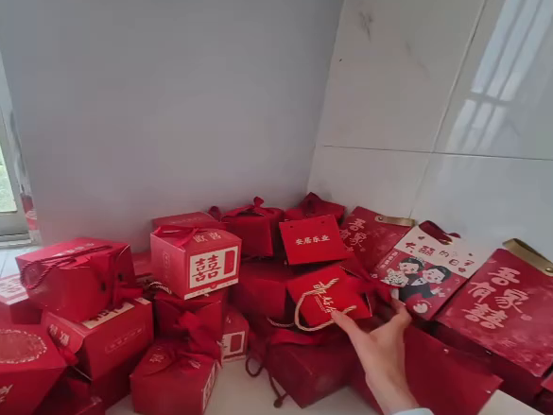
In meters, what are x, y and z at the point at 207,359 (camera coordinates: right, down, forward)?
(-0.089, 0.261, 0.369)

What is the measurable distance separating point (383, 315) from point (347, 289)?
0.085 meters

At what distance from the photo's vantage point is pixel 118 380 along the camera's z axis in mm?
357

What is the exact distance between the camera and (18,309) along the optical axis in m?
0.319

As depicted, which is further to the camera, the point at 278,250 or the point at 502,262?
the point at 278,250

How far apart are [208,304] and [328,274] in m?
0.173

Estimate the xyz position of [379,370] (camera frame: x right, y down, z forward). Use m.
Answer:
(0.109, 0.232, 0.329)

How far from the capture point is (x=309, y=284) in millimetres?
436

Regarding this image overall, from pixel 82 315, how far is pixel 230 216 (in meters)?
0.294

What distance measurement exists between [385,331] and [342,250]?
0.511ft

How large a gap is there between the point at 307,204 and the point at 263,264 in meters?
0.220

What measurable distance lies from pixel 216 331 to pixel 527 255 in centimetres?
40.7

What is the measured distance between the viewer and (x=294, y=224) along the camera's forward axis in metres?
0.496

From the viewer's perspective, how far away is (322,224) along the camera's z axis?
48.9cm

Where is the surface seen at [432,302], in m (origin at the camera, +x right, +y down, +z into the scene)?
(0.208, 0.172, 0.430)

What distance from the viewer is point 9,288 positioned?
1.137 ft

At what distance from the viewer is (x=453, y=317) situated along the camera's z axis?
41.9 cm

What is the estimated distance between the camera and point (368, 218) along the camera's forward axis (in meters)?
0.559

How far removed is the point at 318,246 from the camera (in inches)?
18.90
